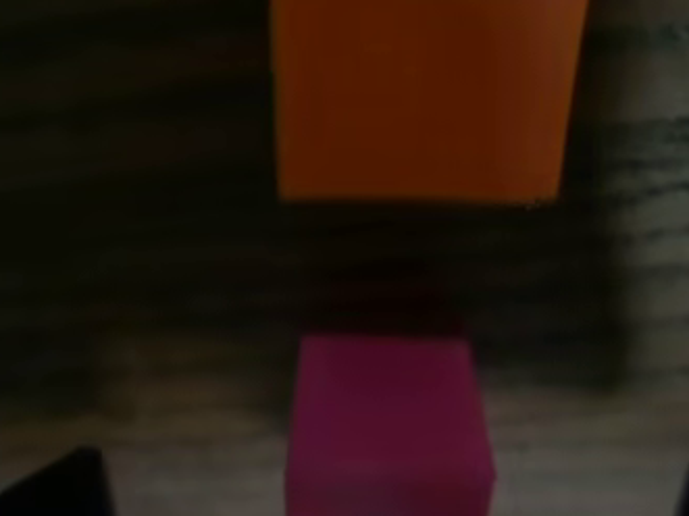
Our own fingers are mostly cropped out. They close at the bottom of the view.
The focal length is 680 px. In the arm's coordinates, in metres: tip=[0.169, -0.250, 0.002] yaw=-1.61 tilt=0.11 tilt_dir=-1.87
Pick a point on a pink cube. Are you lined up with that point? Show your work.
Pink cube: at (388, 465)
Going straight down, the gripper lands at: (388, 496)
Offset right in the image ≈ 0.000 m
Offset up in the image ≈ 0.015 m
Image right, in the arm's axes = (cos(yaw), sin(yaw)) = (cos(-1.61), sin(-1.61)) = (-0.039, -0.999)
Image up, in the arm's axes = (-sin(yaw), cos(yaw)) = (0.999, -0.039)
Move = offset right × image right + offset up × image up = 0.000 × (-0.039, -0.999) + 0.015 × (0.999, -0.039) = (0.015, -0.001) m
Goal = tip + move = (0.169, -0.250) + (0.015, -0.001) = (0.184, -0.251) m
Length of the move = √(0.015² + (-0.001)²) = 0.015 m
Lined up (within 0.02 m)? 0.015 < 0.02, so yes
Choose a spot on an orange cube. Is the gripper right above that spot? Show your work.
Orange cube: at (434, 40)
Going straight down, the gripper lands at: (388, 496)
Offset right in the image ≈ 0.005 m
Offset up in the image ≈ 0.065 m
Image right, in the arm's axes = (cos(yaw), sin(yaw)) = (cos(-1.61), sin(-1.61)) = (-0.039, -0.999)
Image up, in the arm's axes = (-sin(yaw), cos(yaw)) = (0.999, -0.039)
Move = offset right × image right + offset up × image up = 0.005 × (-0.039, -0.999) + 0.065 × (0.999, -0.039) = (0.065, -0.008) m
Goal = tip + move = (0.169, -0.250) + (0.065, -0.008) = (0.234, -0.258) m
Length of the move = √(0.065² + (-0.008)²) = 0.065 m
Lined up (within 0.02 m)? 0.065 ≥ 0.02, so no
